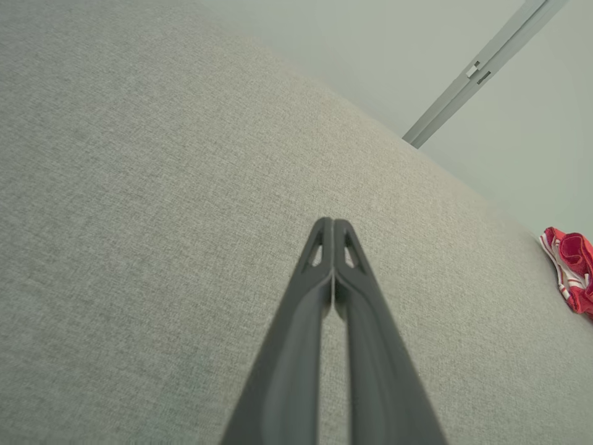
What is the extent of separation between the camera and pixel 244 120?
27.0 centimetres

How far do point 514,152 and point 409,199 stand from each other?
640 millimetres

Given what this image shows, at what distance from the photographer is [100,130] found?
0.654ft

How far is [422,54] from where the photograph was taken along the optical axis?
0.637m

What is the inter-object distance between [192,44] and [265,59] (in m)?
0.096

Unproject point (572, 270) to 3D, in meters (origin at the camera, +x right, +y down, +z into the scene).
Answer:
(0.424, 0.075, 0.424)

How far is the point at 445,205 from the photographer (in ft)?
1.221

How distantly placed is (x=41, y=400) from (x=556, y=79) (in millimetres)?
944

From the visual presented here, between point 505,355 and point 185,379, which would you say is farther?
point 505,355

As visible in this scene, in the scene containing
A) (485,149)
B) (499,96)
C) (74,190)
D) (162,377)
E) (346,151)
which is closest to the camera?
(162,377)

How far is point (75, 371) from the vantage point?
0.140 meters

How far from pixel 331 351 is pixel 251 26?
28.03 inches

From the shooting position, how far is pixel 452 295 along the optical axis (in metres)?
0.271

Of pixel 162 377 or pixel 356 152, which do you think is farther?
pixel 356 152

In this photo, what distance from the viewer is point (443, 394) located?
0.214m

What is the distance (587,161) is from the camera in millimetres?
726

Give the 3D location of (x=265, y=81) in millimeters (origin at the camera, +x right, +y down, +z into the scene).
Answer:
(-33, -156, 332)

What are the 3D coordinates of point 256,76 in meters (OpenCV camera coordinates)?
(-0.044, -0.160, 0.330)

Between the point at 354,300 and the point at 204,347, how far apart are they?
0.122 meters

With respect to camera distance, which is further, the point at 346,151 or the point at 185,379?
the point at 346,151

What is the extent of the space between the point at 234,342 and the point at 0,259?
11.7cm

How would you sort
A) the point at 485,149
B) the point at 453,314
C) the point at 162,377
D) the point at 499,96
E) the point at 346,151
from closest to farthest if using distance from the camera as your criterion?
1. the point at 162,377
2. the point at 453,314
3. the point at 346,151
4. the point at 499,96
5. the point at 485,149

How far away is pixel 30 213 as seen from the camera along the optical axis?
158 mm
